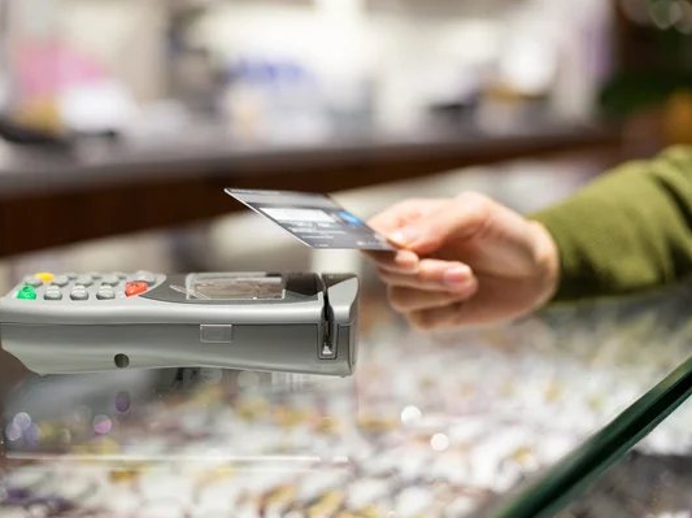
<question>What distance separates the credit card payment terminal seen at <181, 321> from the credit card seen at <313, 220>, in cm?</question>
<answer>Roughly 8.9 centimeters.</answer>
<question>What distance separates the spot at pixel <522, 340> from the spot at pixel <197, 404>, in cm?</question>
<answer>Roughly 23.0 centimeters.</answer>
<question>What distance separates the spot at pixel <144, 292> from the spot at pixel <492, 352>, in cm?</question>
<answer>Roughly 22.9 centimeters.</answer>
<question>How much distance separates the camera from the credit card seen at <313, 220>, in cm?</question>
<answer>Somewhere near 69.4 centimeters.</answer>
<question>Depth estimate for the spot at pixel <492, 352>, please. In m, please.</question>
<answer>0.808 meters.</answer>
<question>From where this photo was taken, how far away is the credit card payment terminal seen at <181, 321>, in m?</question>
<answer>0.648 meters from the camera.</answer>
